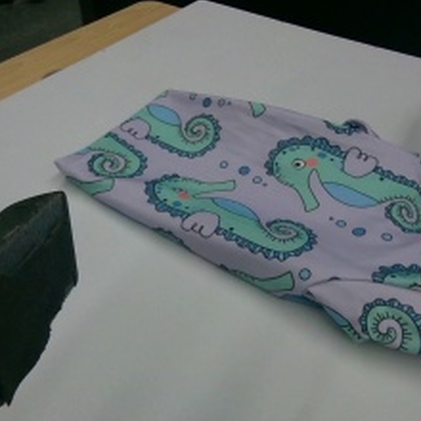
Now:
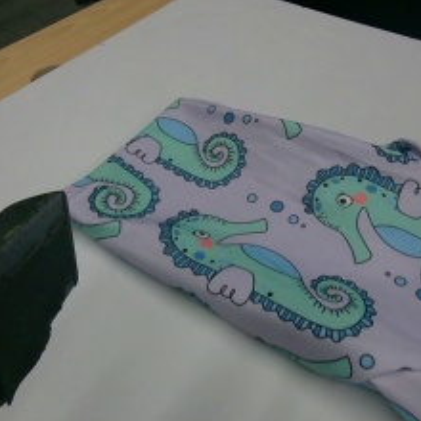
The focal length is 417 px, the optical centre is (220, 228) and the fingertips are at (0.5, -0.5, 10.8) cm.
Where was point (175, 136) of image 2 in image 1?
[162, 119]
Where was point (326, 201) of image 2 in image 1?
[284, 165]
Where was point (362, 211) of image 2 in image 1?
[313, 172]
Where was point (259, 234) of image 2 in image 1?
[228, 191]
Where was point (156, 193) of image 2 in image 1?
[144, 161]
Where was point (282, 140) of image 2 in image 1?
[249, 118]
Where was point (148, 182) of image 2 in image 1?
[138, 153]
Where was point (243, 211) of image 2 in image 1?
[216, 174]
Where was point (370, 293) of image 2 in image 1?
[314, 231]
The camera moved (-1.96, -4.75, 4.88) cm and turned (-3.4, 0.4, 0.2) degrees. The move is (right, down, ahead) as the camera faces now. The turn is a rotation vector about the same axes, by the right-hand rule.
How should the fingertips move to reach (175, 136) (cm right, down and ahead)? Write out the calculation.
Match in image 1: (162, 119)
Lens distortion: small
With the camera's turn undone = (162, 119) rotated by (3.4, -0.4, -0.2) degrees = (158, 92)
Shift in y = 92 - 136 = -44 px
Pixels from centre = 92 - 228 = -136 px
Depth = (focal length · move down - pixels from centre · move ahead) / shift = (417 · (-4.75) - (-136) · 4.88) / (-44) = (-1980.75 - (-663.68)) / (-44) = -1317.07 / (-44) = 29.9 cm
Right of the camera = (x - centre x) · depth / focal length = (175 - 220) · 29.9 / 417 = -3.2 cm
Down from the camera = (y - centre y) · depth / focal length = (136 - 228) · 29.9 / 417 = -6.6 cm
Offset = (right, down, depth) - fingertips = (-3.2, -6.6, 29.9) - (0.5, -0.5, 10.8) = (-3.7, -6.1, 19.1) cm
Between the fingers? no
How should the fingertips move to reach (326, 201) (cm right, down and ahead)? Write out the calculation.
Match in image 1: (284, 165)
Lens distortion: small
With the camera's turn undone = (284, 165) rotated by (3.4, -0.4, -0.2) degrees = (281, 139)
Shift in y = 139 - 201 = -62 px
Pixels from centre = 139 - 228 = -89 px
Depth = (focal length · move down - pixels from centre · move ahead) / shift = (417 · (-4.75) - (-89) · 4.88) / (-62) = (-1980.75 - (-434.32)) / (-62) = -1546.43 / (-62) = 24.9 cm
Right of the camera = (x - centre x) · depth / focal length = (326 - 220) · 24.9 / 417 = 6.3 cm
Down from the camera = (y - centre y) · depth / focal length = (201 - 228) · 24.9 / 417 = -1.6 cm
Offset = (right, down, depth) - fingertips = (6.3, -1.6, 24.9) - (0.5, -0.5, 10.8) = (5.8, -1.1, 14.1) cm
Between the fingers? no
